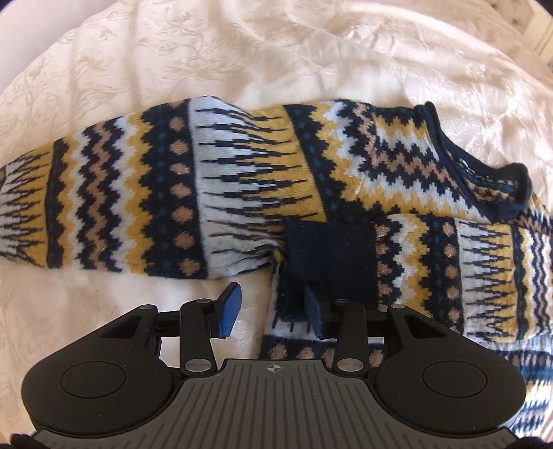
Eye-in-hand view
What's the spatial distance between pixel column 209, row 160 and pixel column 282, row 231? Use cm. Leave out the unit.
7
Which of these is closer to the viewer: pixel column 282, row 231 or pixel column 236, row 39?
pixel column 282, row 231
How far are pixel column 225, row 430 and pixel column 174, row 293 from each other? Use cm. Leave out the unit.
13
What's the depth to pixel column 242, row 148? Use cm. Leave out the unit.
17
